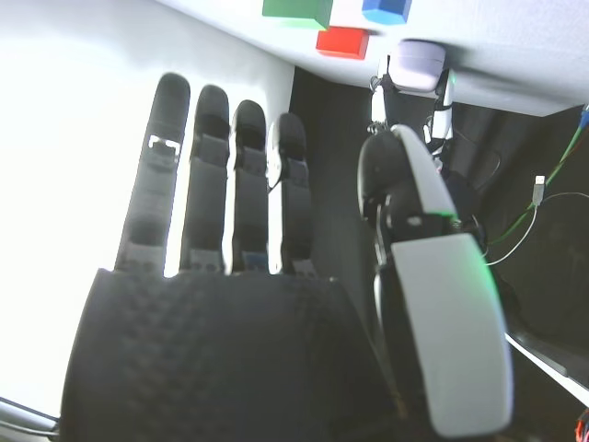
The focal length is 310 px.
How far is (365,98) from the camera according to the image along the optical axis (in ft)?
3.099

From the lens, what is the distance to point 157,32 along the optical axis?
1.596 feet

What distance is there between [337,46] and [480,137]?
0.694m

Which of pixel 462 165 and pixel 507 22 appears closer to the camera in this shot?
pixel 507 22

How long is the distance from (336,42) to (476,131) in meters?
0.687

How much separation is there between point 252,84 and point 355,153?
40.3 centimetres

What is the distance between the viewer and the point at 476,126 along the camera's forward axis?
885 mm

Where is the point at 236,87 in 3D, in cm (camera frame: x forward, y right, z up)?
(66.9, -14.7, 34.3)

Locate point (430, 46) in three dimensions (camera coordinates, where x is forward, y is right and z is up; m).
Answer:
(0.366, 0.154, 0.239)

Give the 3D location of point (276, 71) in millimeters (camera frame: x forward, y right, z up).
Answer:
(766, -69, 432)

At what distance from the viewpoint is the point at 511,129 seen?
0.850m

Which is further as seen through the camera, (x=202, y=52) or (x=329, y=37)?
(x=202, y=52)

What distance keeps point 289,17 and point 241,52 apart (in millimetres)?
401

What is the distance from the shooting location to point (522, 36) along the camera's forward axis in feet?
0.924

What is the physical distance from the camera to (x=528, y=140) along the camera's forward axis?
83.8 cm

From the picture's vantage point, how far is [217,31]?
56.5cm

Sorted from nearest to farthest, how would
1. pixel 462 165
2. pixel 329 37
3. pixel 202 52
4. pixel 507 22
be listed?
pixel 507 22 → pixel 329 37 → pixel 202 52 → pixel 462 165

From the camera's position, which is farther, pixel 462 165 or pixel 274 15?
pixel 462 165

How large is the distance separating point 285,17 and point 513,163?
848 millimetres

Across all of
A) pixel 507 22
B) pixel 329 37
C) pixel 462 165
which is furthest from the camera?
pixel 462 165

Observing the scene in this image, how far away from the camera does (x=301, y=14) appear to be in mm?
288

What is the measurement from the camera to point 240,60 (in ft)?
2.116

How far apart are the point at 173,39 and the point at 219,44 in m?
0.099
